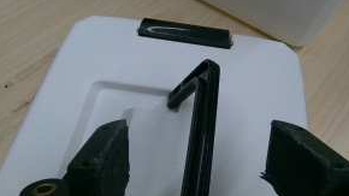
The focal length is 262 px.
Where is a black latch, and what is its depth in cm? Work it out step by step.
Position in the image: (185, 32)
Edges: (140, 26), (230, 40)
Size in pixels = √((230 - 140)² + (40 - 26)²) = 91 px
True size ≈ 6.8 cm
Distance = focal length × true size / size in pixels = 262 × 6.8 / 91 = 19.6 cm
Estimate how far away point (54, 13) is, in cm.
23.8
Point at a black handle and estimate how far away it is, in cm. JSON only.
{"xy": [200, 158], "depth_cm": 8.5}
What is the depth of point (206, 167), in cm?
8.3
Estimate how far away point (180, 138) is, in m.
0.162
